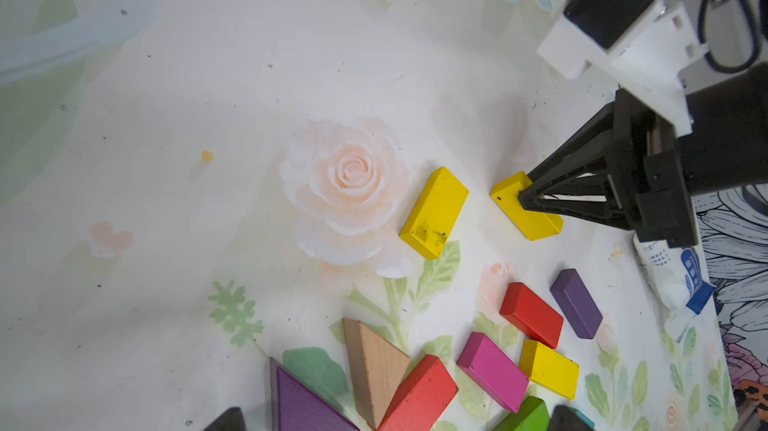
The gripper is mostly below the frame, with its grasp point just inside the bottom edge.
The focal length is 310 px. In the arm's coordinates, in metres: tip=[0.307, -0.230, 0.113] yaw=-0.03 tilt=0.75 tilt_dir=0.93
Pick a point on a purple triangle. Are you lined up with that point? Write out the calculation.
Purple triangle: pixel (303, 415)
Going straight down, the gripper lands at: (319, 360)
Error right in the picture ≈ -0.014 m
Error up in the picture ≈ -0.018 m
Picture right, in the arm's axes = (cos(yaw), sin(yaw)) = (cos(-0.03), sin(-0.03)) = (1.000, -0.030)
Picture up, in the arm's axes = (-sin(yaw), cos(yaw)) = (0.030, 1.000)
Move = error right · picture right + error up · picture up = -0.014 · (1.000, -0.030) + (-0.018) · (0.030, 1.000) = (-0.015, -0.018) m
New position = tip + move = (0.307, -0.230) + (-0.015, -0.018) = (0.292, -0.248) m
Distance to move = √((-0.015)² + (-0.018)²) = 0.023 m
Lined up (within 0.02 m)? 0.023 ≥ 0.02, so no
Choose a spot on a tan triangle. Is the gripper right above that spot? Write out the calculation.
Tan triangle: pixel (375, 366)
Going straight down, the gripper lands at: (319, 360)
Error right in the picture ≈ 0.025 m
Error up in the picture ≈ 0.000 m
Picture right, in the arm's axes = (cos(yaw), sin(yaw)) = (cos(-0.03), sin(-0.03)) = (1.000, -0.030)
Picture up, in the arm's axes = (-sin(yaw), cos(yaw)) = (0.030, 1.000)
Move = error right · picture right + error up · picture up = 0.025 · (1.000, -0.030) + 0.000 · (0.030, 1.000) = (0.025, -0.001) m
New position = tip + move = (0.307, -0.230) + (0.025, -0.001) = (0.332, -0.231) m
Distance to move = √(0.025² + (-0.001)²) = 0.025 m
Lined up (within 0.02 m)? 0.025 ≥ 0.02, so no
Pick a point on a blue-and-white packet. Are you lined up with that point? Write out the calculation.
Blue-and-white packet: pixel (674, 280)
Going straight down, the gripper lands at: (319, 360)
Error right in the picture ≈ 0.406 m
Error up in the picture ≈ 0.048 m
Picture right, in the arm's axes = (cos(yaw), sin(yaw)) = (cos(-0.03), sin(-0.03)) = (1.000, -0.030)
Picture up, in the arm's axes = (-sin(yaw), cos(yaw)) = (0.030, 1.000)
Move = error right · picture right + error up · picture up = 0.406 · (1.000, -0.030) + 0.048 · (0.030, 1.000) = (0.407, 0.036) m
New position = tip + move = (0.307, -0.230) + (0.407, 0.036) = (0.714, -0.194) m
Distance to move = √(0.407² + 0.036²) = 0.409 m
Lined up (within 0.02 m)? 0.409 ≥ 0.02, so no
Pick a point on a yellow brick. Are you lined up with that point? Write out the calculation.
Yellow brick: pixel (525, 214)
Going straight down, the gripper lands at: (319, 360)
Error right in the picture ≈ 0.178 m
Error up in the picture ≈ 0.102 m
Picture right, in the arm's axes = (cos(yaw), sin(yaw)) = (cos(-0.03), sin(-0.03)) = (1.000, -0.030)
Picture up, in the arm's axes = (-sin(yaw), cos(yaw)) = (0.030, 1.000)
Move = error right · picture right + error up · picture up = 0.178 · (1.000, -0.030) + 0.102 · (0.030, 1.000) = (0.181, 0.097) m
New position = tip + move = (0.307, -0.230) + (0.181, 0.097) = (0.488, -0.133) m
Distance to move = √(0.181² + 0.097²) = 0.205 m
Lined up (within 0.02 m)? 0.205 ≥ 0.02, so no
